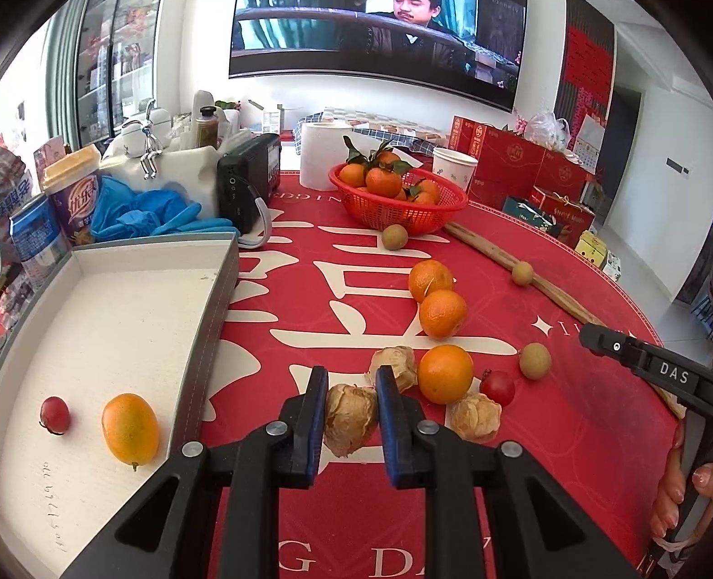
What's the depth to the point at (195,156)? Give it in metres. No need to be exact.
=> That's 0.22 metres.
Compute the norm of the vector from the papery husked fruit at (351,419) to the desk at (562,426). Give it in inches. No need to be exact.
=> Around 7 inches.
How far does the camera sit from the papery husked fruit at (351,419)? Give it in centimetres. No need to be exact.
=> 10 centimetres or so.
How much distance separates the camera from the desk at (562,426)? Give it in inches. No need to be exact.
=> That's 6 inches.
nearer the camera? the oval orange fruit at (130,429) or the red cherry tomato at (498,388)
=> The oval orange fruit is nearer.
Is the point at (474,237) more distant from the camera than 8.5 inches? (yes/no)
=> Yes.
